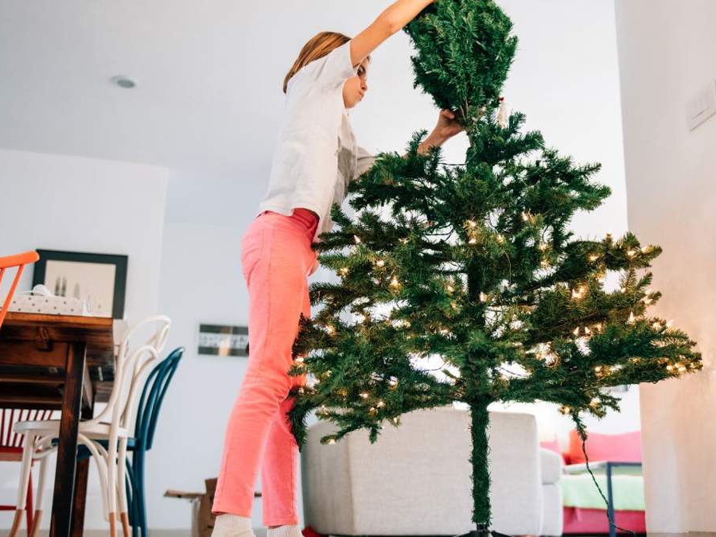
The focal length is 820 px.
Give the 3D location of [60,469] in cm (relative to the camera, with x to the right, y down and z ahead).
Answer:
(-81, 55, 226)

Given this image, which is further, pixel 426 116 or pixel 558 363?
pixel 426 116

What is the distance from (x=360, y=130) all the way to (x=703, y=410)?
3.62 m

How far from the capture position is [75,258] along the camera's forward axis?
5575 mm

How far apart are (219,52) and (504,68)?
2.77 metres

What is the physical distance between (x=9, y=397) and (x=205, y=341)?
3.83 metres

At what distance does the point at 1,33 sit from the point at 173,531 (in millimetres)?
3671

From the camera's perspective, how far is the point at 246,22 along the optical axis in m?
4.07

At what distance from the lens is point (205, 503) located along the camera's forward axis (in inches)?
161

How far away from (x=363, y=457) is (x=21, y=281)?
3.36m

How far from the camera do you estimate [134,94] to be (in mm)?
4861

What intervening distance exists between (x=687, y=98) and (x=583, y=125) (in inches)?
124

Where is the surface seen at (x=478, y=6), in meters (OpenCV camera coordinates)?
(0.28, -0.61, 1.90)

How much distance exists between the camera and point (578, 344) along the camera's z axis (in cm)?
166

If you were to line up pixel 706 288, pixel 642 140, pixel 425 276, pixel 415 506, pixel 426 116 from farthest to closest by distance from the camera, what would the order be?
pixel 426 116 > pixel 415 506 > pixel 642 140 > pixel 706 288 > pixel 425 276

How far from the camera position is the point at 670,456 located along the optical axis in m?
2.11

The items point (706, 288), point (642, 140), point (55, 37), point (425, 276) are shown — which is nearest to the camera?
point (425, 276)

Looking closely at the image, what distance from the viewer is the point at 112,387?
327cm

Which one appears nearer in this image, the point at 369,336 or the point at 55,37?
the point at 369,336

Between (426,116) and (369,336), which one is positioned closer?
(369,336)

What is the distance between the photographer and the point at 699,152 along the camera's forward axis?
6.79 ft

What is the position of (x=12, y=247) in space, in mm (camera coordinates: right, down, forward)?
(-2310, -138, 5535)

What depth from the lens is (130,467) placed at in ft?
11.7
